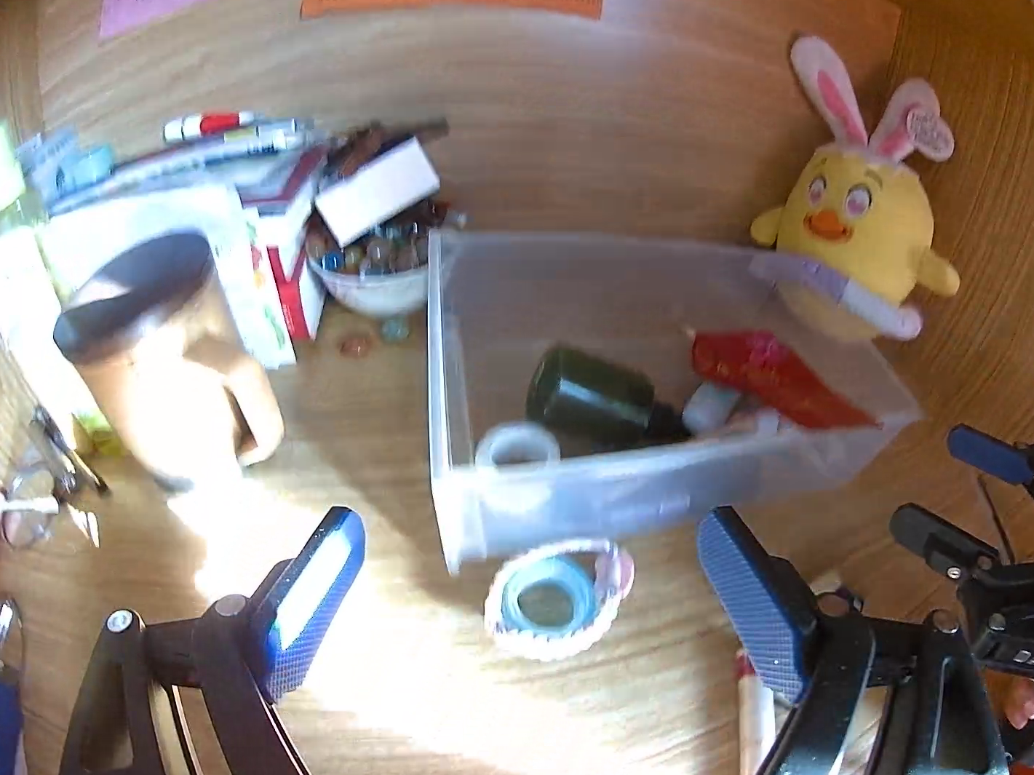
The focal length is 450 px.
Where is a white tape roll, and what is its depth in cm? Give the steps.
Pixel: (517, 444)
Edge pixels: (477, 448), (555, 439)
Span in pixels = √((555 − 477)² + (448 − 439)²) = 79 px
True span ≈ 3.6 cm
Distance from the camera = focal length × true span ÷ span in pixels = 450 × 3.6 ÷ 79 = 20.5 cm
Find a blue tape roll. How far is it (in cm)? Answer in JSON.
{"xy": [549, 600], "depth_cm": 18.1}
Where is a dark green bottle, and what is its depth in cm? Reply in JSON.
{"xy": [591, 396], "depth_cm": 20.7}
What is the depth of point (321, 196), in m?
0.23
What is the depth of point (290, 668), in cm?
6.4
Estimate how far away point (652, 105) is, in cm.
29.5
